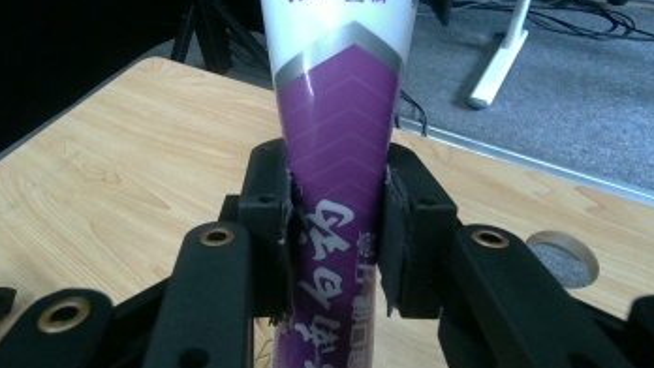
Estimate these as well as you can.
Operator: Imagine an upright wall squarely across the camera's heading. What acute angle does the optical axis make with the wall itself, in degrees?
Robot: 40
